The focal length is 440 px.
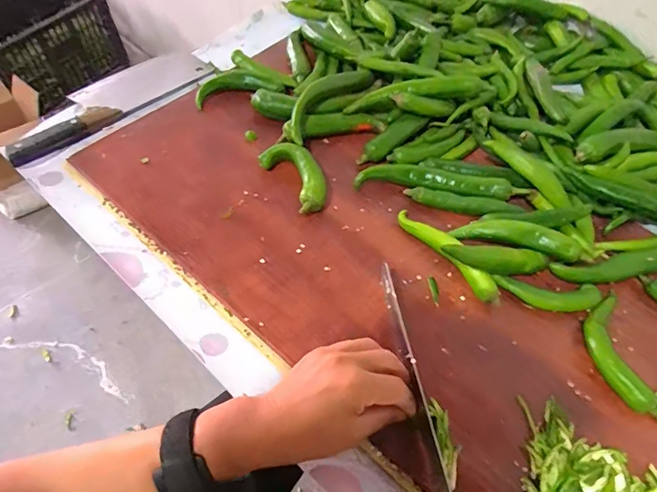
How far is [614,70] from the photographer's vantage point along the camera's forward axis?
0.637 m

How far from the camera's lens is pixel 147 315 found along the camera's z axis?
3.704 ft

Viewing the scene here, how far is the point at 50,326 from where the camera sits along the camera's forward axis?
43.78 inches

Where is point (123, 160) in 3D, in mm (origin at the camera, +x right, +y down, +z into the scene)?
(-233, -97, 497)

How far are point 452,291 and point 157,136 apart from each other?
0.388m

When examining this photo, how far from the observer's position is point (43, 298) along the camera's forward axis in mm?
1163

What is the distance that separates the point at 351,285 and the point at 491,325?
0.137m

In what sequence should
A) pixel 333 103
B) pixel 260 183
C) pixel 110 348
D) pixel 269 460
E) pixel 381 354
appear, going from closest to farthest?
1. pixel 269 460
2. pixel 381 354
3. pixel 260 183
4. pixel 333 103
5. pixel 110 348

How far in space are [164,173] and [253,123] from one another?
0.142 meters

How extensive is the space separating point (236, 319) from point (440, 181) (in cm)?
26.6

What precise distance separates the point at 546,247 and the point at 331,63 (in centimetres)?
39.1

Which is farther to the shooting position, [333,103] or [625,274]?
[333,103]

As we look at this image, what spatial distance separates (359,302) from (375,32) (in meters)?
0.462

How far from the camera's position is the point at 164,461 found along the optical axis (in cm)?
28.2

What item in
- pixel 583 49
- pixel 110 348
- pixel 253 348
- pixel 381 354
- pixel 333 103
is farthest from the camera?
pixel 110 348

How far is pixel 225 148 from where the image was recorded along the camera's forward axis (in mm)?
530

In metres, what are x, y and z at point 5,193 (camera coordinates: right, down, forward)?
(-0.988, -0.159, 1.331)

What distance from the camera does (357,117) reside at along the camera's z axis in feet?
1.787

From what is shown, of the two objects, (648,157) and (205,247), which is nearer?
(205,247)

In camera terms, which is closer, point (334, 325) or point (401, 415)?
point (401, 415)

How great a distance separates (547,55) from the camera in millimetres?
653

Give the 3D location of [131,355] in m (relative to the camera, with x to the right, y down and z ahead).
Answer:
(-0.488, 0.271, 1.069)

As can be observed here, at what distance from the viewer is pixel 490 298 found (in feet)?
1.373
